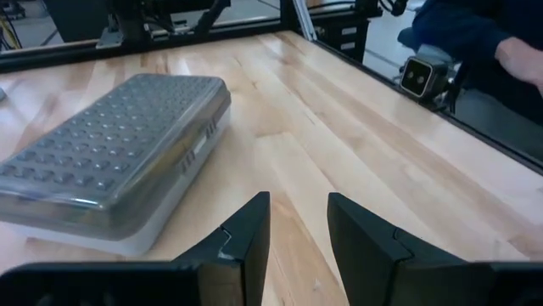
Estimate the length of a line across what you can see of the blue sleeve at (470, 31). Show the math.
Physical span ≈ 19.7 cm
Endpoints: (413, 31), (503, 31)
Span in pixels = 503 − 413 = 90 px
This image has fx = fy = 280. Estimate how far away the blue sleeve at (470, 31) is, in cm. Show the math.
Distance from the camera = focal length × physical span / span in pixels = 280 × 19.7 / 90 = 61.3 cm
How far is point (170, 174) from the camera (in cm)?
21.2
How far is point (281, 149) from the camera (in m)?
0.29
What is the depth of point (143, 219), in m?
0.19
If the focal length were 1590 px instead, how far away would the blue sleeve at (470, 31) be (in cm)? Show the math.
Distance from the camera = focal length × physical span / span in pixels = 1590 × 19.7 / 90 = 348.0 cm
